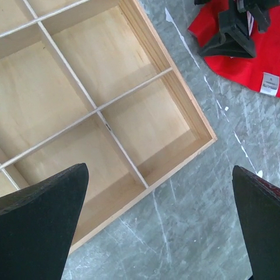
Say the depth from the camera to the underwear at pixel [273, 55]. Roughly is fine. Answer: About 40 cm from the camera.
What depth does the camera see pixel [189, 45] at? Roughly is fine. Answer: That's 38 cm.
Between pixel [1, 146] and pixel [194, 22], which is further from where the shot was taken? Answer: Pixel [194, 22] is further.
